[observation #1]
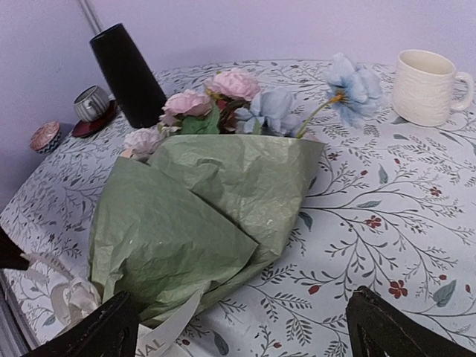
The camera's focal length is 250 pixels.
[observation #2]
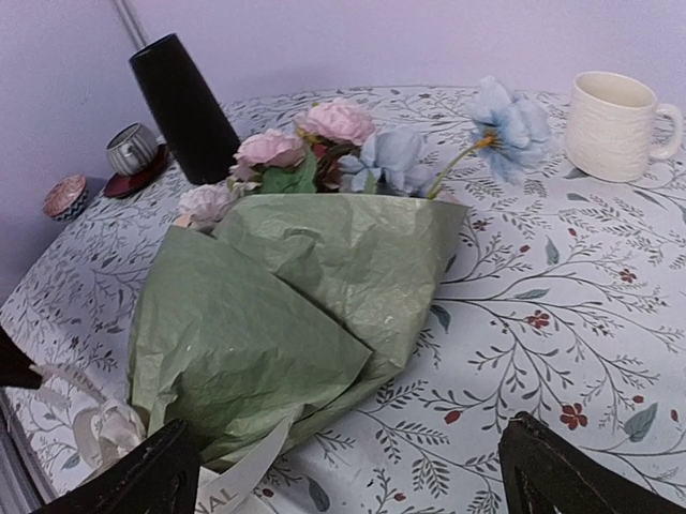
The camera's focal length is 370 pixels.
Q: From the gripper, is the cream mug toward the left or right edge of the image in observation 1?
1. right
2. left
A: 1
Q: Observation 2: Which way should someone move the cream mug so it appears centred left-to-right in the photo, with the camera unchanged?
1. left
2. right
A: 1
